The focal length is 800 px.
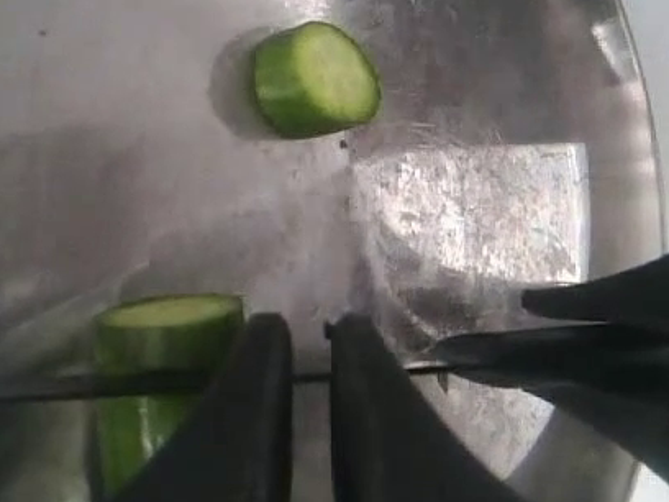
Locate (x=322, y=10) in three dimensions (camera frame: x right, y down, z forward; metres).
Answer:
(-0.003, -0.057, 0.187)

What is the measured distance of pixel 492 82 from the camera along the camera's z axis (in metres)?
0.23

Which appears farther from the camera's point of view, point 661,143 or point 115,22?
point 661,143

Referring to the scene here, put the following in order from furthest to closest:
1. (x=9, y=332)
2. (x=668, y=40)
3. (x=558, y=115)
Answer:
(x=668, y=40)
(x=558, y=115)
(x=9, y=332)

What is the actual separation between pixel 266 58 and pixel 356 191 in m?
0.04

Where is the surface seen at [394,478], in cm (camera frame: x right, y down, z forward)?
(0.6, 2.2, 8.1)

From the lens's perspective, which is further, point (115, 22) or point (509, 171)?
point (509, 171)

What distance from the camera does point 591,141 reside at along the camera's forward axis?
260 mm

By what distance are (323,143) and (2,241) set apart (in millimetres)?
80

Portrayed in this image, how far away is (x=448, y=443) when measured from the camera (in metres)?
0.09

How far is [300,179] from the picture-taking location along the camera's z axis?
179mm

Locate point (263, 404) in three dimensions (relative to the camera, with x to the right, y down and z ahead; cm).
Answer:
(-0.8, 1.7, 9.3)

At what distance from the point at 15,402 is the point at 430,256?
0.364 ft

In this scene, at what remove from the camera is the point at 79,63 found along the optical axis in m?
0.14

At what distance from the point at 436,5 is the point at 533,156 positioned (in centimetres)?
5.5

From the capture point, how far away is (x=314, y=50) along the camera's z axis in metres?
0.17

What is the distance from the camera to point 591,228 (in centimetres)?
25.6

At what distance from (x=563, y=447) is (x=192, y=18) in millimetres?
149

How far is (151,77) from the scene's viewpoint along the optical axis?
155 mm

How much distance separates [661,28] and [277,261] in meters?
0.21

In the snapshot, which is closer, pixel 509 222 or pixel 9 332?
pixel 9 332

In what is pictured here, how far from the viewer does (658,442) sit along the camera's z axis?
0.17m

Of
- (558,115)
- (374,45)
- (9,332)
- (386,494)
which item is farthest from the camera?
(558,115)
